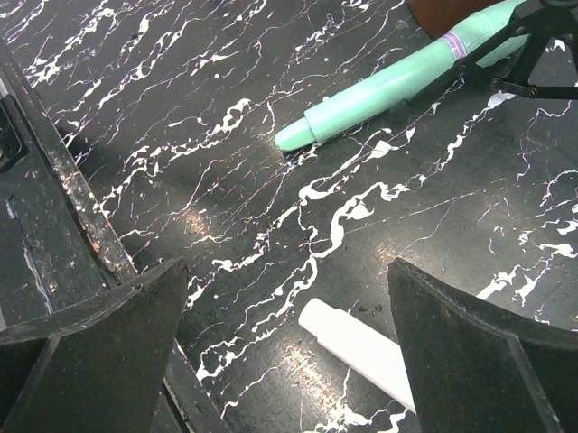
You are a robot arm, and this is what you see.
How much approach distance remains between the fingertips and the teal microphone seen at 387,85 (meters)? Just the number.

0.20

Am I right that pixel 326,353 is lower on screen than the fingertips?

yes

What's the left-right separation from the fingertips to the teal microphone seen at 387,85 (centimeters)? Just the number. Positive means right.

+9

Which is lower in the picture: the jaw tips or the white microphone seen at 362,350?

the white microphone seen at 362,350

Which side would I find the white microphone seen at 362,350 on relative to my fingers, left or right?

right

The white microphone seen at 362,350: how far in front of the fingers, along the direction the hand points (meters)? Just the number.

0.01

